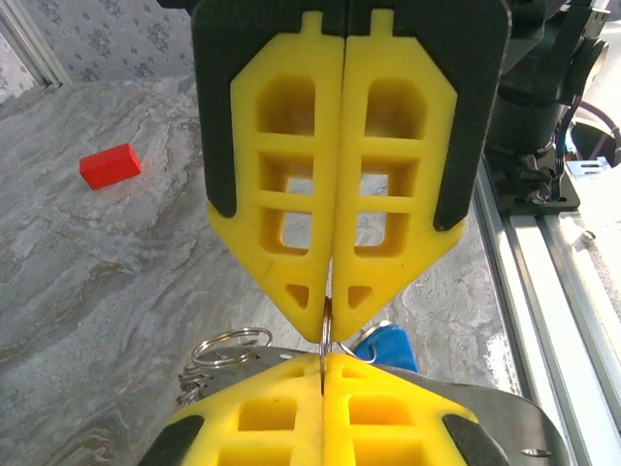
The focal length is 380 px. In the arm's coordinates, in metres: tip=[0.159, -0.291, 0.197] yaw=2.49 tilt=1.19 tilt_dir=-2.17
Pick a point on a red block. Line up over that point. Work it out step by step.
Red block: pixel (113, 165)
Where the gripper would land: (320, 376)
Gap right in the image: about -0.265 m
Gap up in the image: about 0.320 m
Image right, in the arm's axes = (cos(yaw), sin(yaw)) = (cos(2.49), sin(2.49)) = (-0.795, 0.606)
Image up, in the arm's axes = (-sin(yaw), cos(yaw)) = (-0.606, -0.795)
Move = gap right * image right + gap up * image up = -0.265 * (-0.795, 0.606) + 0.320 * (-0.606, -0.795) = (0.017, -0.415) m
Target = tip + move = (0.159, -0.291) + (0.017, -0.415) = (0.176, -0.706) m
Length of the move = sqrt(0.017^2 + (-0.415)^2) = 0.415 m
Lined up before the move (within 0.02 m)? 0.415 >= 0.02, so no
